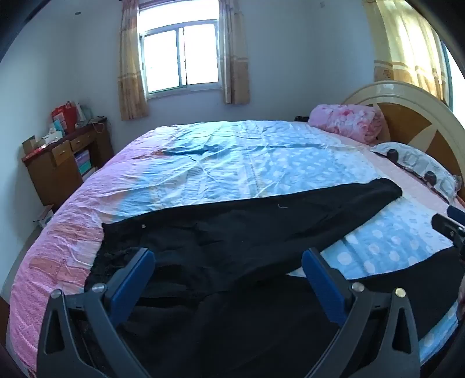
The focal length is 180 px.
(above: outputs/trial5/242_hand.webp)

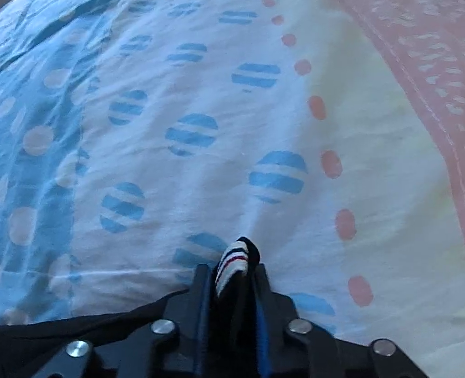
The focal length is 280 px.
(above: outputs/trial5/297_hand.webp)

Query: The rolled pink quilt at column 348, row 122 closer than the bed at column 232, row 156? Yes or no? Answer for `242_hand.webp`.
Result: No.
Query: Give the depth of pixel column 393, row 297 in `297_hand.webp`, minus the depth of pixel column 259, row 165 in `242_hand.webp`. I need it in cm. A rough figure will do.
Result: -50 centimeters.
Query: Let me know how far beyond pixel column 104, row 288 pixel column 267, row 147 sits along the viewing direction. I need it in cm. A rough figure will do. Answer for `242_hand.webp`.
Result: Approximately 71 centimeters.
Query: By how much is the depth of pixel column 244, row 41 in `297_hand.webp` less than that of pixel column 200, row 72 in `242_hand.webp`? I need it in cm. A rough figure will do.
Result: 169 centimeters.
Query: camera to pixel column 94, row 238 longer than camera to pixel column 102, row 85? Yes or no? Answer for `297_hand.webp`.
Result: No.
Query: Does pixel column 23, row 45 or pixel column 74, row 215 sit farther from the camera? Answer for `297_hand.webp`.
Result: Pixel column 23, row 45.
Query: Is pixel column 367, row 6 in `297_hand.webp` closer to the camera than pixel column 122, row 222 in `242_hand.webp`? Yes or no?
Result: Yes.
